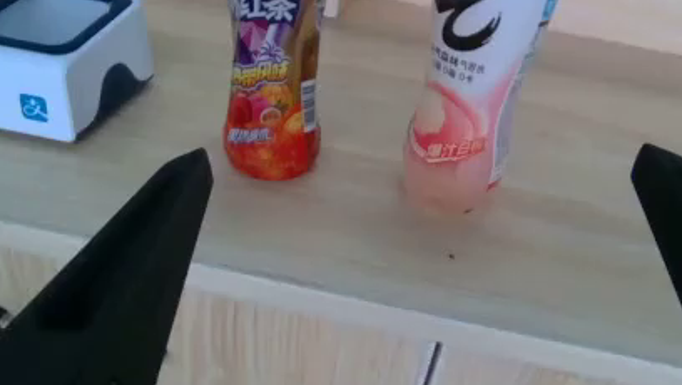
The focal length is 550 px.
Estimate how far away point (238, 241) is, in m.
0.326
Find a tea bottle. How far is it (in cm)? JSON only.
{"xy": [271, 37], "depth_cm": 29.9}
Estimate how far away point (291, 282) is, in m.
0.309
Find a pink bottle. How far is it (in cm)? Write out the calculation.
Location: (485, 56)
Opposite edges: (434, 36), (532, 54)
Span in the image = √((532 - 434)² + (54 - 36)²) = 100 px
True span ≈ 5.3 cm
Depth = focal length × true span / span in the image = 550 × 5.3 / 100 = 29.1 cm
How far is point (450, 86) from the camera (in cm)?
30.3
